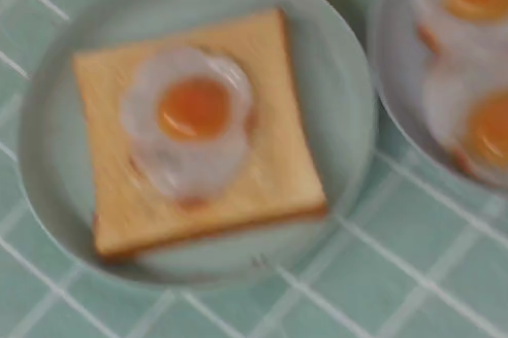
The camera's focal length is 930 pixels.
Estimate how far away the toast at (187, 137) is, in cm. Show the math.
True size: about 10.9 cm
Endpoints: (91, 159), (299, 112)
Size in the image = sqrt((299 - 91)^2 + (159 - 112)^2) = 213 px
Depth = focal length * true size / size in the image = 930 * 10.9 / 213 = 47.6 cm
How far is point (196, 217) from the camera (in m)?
0.463
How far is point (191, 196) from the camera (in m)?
0.465
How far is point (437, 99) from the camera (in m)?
0.466
